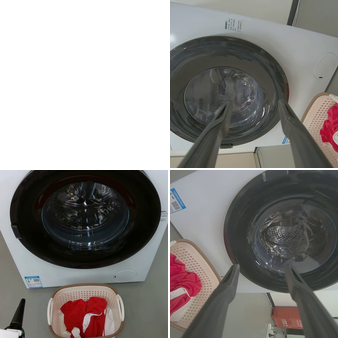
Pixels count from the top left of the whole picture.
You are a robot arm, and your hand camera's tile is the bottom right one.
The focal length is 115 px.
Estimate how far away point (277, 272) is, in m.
0.57
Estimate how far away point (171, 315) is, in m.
0.42
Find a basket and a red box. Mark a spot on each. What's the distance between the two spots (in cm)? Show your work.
Basket: pixel (192, 261), depth ≈ 49.2 cm
Red box: pixel (287, 319), depth ≈ 188.2 cm
Gap in the image plane ≈ 121.4 cm
Depth gap = 188.2 - 49.2 = 139.0 cm
Total distance = √(gap in the image plane² + depth gap²) = √(121.4² + 139.0²) = 184.6 cm
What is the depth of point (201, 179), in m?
0.37
